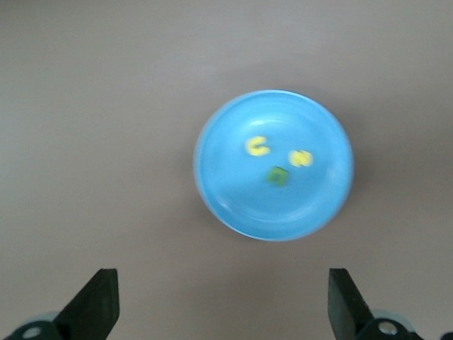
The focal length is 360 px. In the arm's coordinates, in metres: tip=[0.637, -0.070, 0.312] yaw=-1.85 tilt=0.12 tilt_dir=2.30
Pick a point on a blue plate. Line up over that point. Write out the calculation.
Blue plate: at (273, 153)
Spot straight below the gripper: (254, 144)
Offset right in the image ~ 0.026 m
Offset up in the image ~ -0.013 m
Image right, in the arm's axes = (cos(yaw), sin(yaw)) = (cos(-1.85), sin(-1.85)) = (-0.276, -0.961)
Image up, in the arm's axes = (-sin(yaw), cos(yaw)) = (0.961, -0.276)
Move = offset right * image right + offset up * image up = 0.026 * (-0.276, -0.961) + (-0.013) * (0.961, -0.276) = (-0.020, -0.021) m
Target = tip + move = (0.637, -0.070) + (-0.020, -0.021) = (0.617, -0.091) m
Distance to move = sqrt((-0.020)**2 + (-0.021)**2) = 0.029 m
Lined up to begin with (within 0.02 m)? 0.029 >= 0.02, so no
